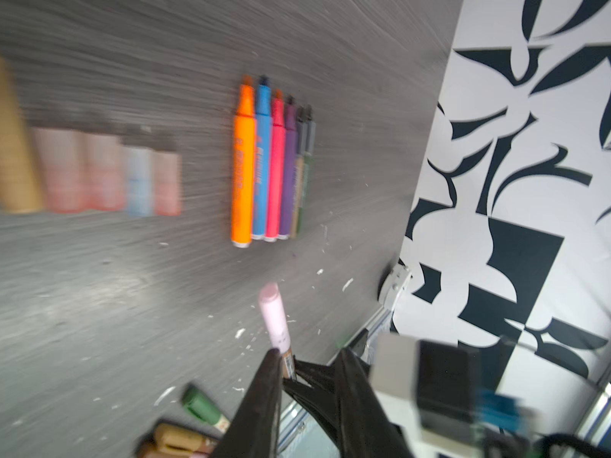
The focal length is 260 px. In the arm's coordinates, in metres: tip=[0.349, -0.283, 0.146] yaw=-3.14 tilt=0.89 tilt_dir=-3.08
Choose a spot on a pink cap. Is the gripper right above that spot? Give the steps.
Pink cap: pixel (274, 319)
Spot straight below the gripper: (148, 246)
Error right in the picture ≈ 0.026 m
Error up in the picture ≈ -0.025 m
Picture right, in the arm's axes = (cos(yaw), sin(yaw)) = (cos(-3.14), sin(-3.14)) = (-1.000, -0.002)
Picture up, in the arm's axes = (-sin(yaw), cos(yaw)) = (0.002, -1.000)
Move = error right × picture right + error up × picture up = 0.026 × (-1.000, -0.002) + (-0.025) × (0.002, -1.000) = (-0.026, 0.025) m
New position = tip + move = (0.349, -0.283) + (-0.026, 0.025) = (0.323, -0.258) m
Distance to move = √((-0.026)² + 0.025²) = 0.036 m
Lined up (within 0.02 m)? 0.036 ≥ 0.02, so no
